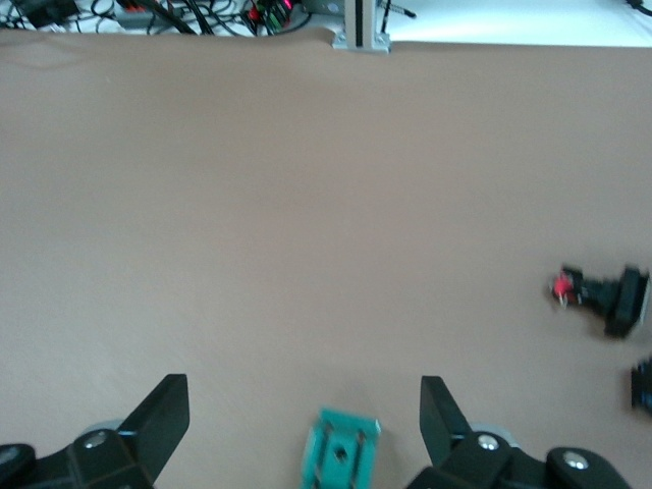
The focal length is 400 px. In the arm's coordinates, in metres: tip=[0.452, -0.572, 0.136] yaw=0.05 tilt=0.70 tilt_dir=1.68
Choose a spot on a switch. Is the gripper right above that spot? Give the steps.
Switch: at (340, 457)
Spot straight below the gripper: (323, 440)
Gap right in the picture ~ 0.010 m
Gap up in the picture ~ -0.011 m
Picture right, in the arm's axes = (cos(yaw), sin(yaw)) = (cos(0.05), sin(0.05)) = (0.999, 0.050)
Picture up, in the arm's axes = (-sin(yaw), cos(yaw)) = (-0.050, 0.999)
Move = gap right * picture right + gap up * picture up = 0.010 * (0.999, 0.050) + (-0.011) * (-0.050, 0.999) = (0.011, -0.010) m
New position = tip + move = (0.452, -0.572) + (0.011, -0.010) = (0.463, -0.582) m
Distance to move = sqrt(0.011**2 + (-0.010)**2) = 0.015 m
Lined up (within 0.02 m)? 0.015 < 0.02, so yes
